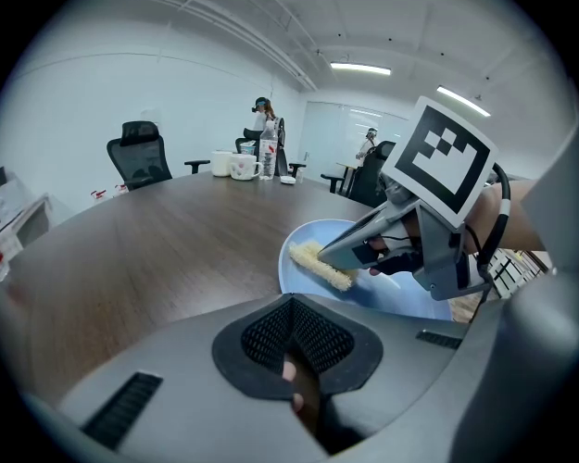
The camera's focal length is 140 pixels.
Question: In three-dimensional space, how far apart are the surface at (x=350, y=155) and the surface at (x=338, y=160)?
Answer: Approx. 41.2 cm

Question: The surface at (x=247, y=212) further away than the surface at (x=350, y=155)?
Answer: No

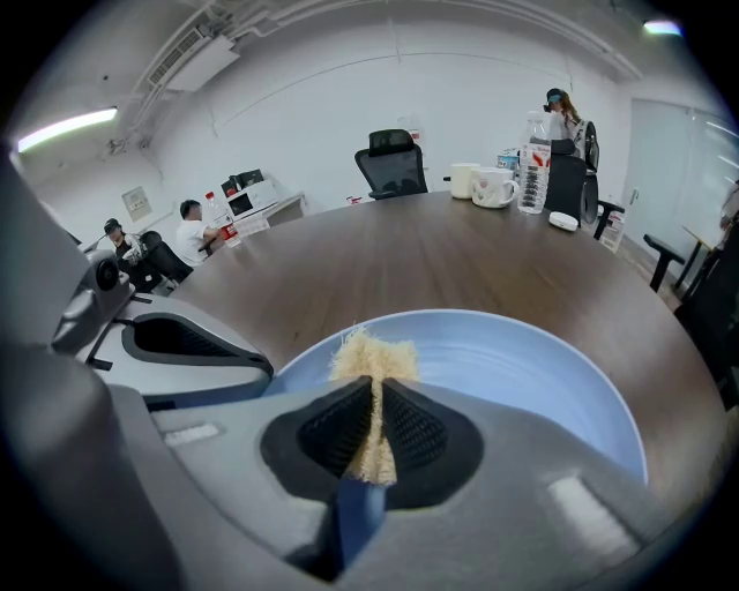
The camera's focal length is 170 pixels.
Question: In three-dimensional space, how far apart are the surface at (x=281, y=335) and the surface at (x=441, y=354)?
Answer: Approx. 16.9 cm

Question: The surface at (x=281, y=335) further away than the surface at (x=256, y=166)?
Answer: No

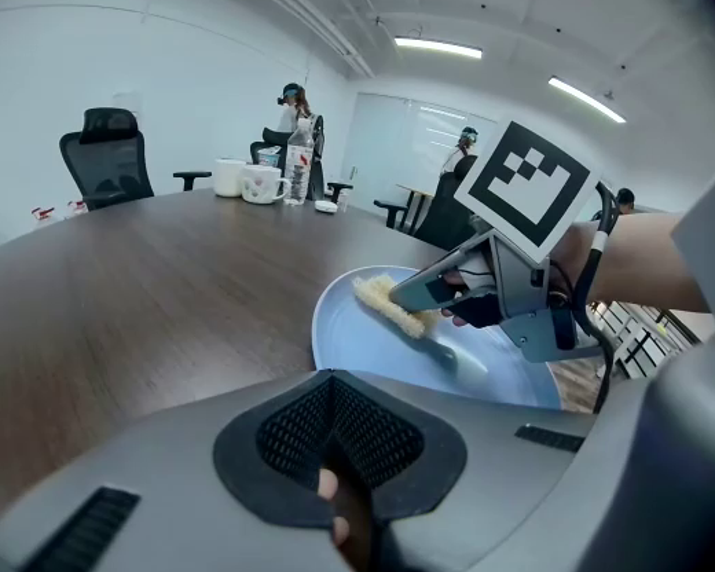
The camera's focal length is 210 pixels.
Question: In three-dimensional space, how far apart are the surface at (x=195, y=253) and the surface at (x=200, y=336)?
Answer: Approx. 15.1 cm

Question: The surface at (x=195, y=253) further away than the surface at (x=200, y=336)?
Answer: Yes

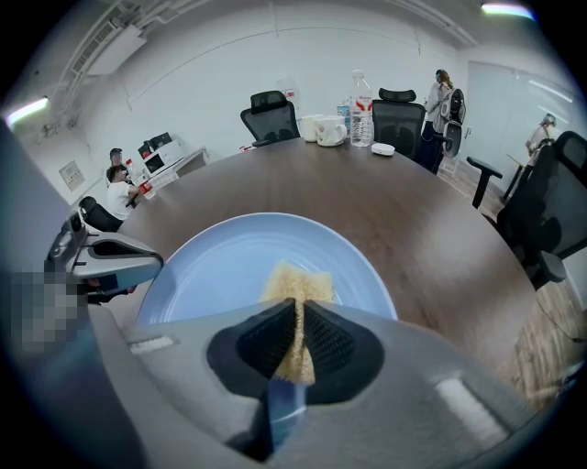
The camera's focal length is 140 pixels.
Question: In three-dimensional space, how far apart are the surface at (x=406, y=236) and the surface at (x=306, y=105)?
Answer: Approx. 258.3 cm

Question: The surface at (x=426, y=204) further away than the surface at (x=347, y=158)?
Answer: No

